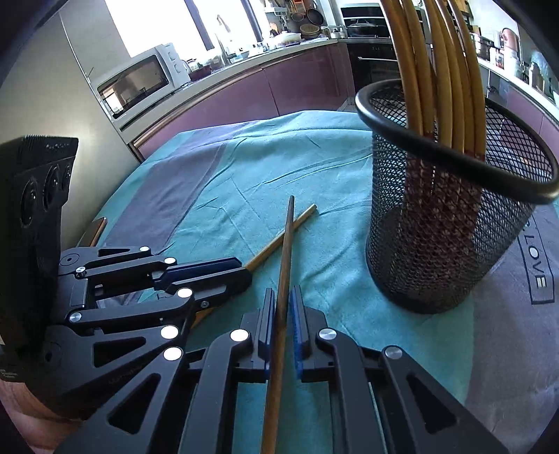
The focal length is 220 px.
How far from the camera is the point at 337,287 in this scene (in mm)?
123

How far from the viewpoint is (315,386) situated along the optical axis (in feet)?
0.306

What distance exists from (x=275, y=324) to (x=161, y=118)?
0.692m

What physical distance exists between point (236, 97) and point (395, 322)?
36.45 inches

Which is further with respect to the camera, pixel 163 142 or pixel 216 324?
pixel 163 142

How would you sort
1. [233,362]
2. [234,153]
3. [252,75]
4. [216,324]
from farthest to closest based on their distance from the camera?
[252,75], [234,153], [216,324], [233,362]

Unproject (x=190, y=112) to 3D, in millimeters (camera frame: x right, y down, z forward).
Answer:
(-303, -435, 582)

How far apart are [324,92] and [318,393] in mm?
1887

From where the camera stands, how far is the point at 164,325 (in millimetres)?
83

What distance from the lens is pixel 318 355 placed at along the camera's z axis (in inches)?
2.80

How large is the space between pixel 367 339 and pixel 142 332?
109 millimetres

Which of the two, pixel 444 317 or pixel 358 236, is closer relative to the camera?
pixel 444 317

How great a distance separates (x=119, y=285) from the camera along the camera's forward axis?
0.102 metres

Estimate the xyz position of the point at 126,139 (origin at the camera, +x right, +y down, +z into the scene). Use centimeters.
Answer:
(-43.1, -28.5, 43.3)

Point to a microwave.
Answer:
[140, 80]

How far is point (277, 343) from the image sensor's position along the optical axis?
98 millimetres

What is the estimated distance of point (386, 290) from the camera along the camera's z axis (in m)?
0.109

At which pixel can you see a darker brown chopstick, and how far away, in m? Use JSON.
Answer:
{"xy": [285, 251], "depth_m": 0.134}

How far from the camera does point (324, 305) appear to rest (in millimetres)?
119
